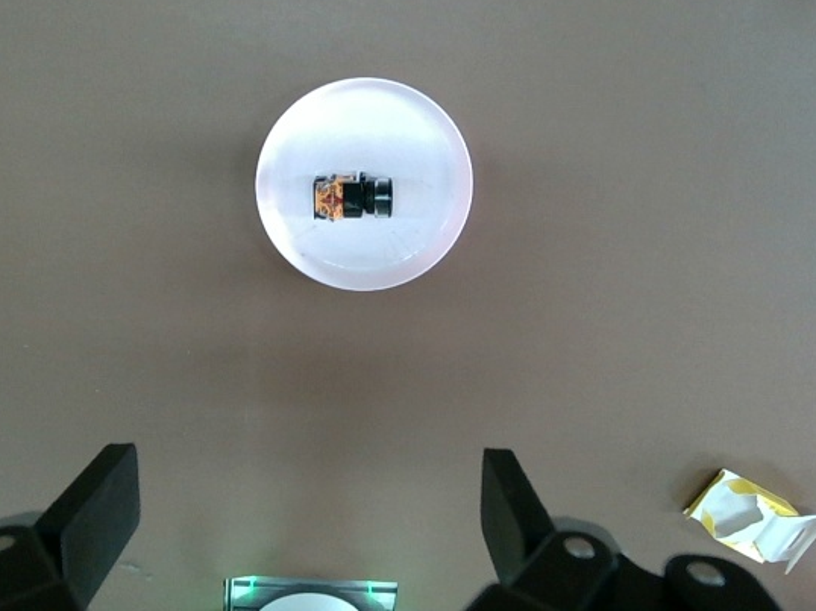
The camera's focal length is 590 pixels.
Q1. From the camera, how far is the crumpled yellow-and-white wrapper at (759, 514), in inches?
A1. approx. 24.5 in

